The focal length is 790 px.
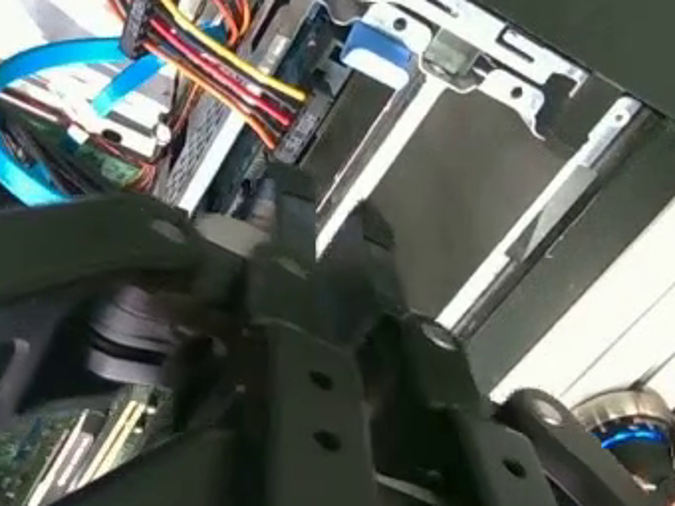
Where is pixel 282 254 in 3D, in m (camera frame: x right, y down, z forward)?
(-0.009, 0.000, 0.124)

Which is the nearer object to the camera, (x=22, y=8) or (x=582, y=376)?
(x=22, y=8)

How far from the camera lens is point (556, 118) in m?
0.20

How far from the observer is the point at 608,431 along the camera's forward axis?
0.48 meters

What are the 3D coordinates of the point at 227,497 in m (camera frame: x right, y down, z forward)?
(-0.011, 0.024, 0.077)

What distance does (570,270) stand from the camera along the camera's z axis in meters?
0.22

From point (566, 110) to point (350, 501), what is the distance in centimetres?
14.7

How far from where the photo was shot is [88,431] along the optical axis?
352 millimetres

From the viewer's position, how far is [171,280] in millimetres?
109

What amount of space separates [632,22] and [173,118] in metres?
0.16

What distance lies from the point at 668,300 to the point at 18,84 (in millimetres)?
364

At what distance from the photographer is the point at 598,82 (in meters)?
0.19

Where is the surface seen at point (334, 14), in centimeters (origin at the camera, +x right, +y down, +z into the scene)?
(-0.1, -5.7, 19.2)

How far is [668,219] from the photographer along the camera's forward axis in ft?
1.41

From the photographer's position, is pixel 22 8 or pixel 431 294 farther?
pixel 22 8

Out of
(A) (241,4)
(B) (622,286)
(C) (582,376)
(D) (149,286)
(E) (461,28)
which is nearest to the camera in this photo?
(D) (149,286)

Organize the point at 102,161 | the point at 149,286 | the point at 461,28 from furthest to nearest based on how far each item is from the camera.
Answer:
the point at 102,161
the point at 461,28
the point at 149,286

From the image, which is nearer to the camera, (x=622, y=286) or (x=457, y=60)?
(x=457, y=60)

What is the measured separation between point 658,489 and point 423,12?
1.265 ft

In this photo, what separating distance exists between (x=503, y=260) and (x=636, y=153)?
0.04m

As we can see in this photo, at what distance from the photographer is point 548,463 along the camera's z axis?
115mm

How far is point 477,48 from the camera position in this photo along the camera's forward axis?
0.20 meters
